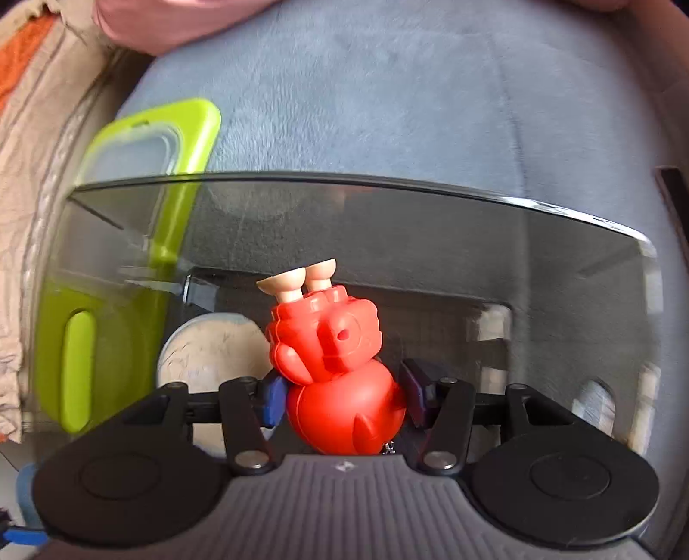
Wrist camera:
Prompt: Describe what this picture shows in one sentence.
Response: A black gripper holds a red plastic toy with pale feet over a see-through grey bin, with a bright green and clear item beside it on a grey padded surface.

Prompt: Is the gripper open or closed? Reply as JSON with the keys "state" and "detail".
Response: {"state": "partly closed", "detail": "The fingers are closed around an object, with a gap between them filled by it."}

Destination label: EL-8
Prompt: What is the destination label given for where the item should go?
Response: EL-8

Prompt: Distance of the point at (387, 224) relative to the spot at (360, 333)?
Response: 0.141 m

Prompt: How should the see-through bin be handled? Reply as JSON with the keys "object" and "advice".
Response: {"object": "see-through bin", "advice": "Keep it level so that nothing inside tips out, and avoid knocking or squeezing its thin walls."}

